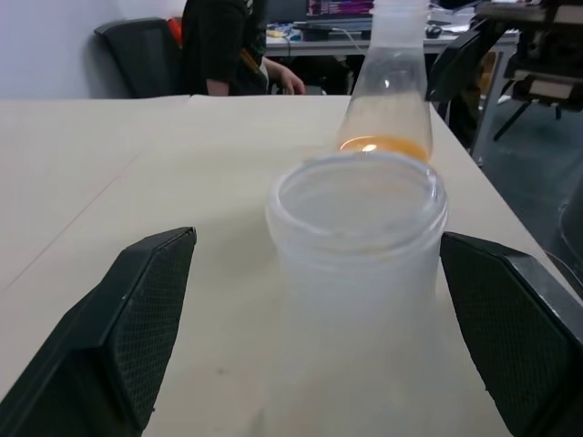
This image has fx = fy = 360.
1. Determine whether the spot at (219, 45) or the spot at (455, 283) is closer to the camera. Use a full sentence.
Comparing the spot at (219, 45) with the spot at (455, 283), the nearer to the camera is the spot at (455, 283).
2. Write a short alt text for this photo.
A frosted translucent container stands on a pale table between two black gripper fingers, with a clear bottle of orange liquid behind it.
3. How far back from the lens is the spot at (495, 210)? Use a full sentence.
Looking through the camera, the spot at (495, 210) is about 30.9 cm away.
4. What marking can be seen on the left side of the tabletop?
A thin reddish line
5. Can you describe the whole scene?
Two black gripper fingers reach over a pale tabletop, on either side of a cloudy, see-through container. Behind it is a clear vessel with a narrow neck and some orange liquid at the bottom. In the background, a person in dark clothes sits near a desk with a screen, and there are dark chairs around.
